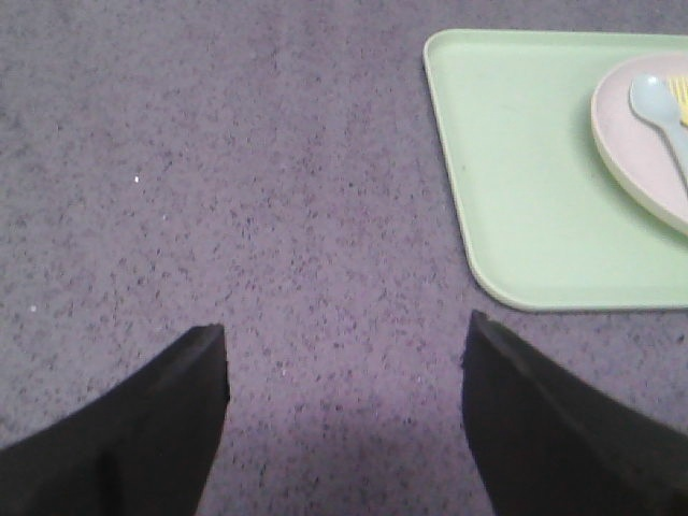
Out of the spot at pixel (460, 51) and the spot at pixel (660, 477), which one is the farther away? the spot at pixel (460, 51)
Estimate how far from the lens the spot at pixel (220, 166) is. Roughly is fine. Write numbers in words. thirty-five centimetres
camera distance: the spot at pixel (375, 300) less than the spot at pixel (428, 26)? yes
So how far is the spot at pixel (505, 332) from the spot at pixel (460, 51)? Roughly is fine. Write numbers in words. thirty-eight centimetres
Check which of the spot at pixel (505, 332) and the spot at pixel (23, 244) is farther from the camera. the spot at pixel (23, 244)
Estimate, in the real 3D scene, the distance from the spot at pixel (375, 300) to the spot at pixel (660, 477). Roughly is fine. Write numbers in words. twenty-four centimetres
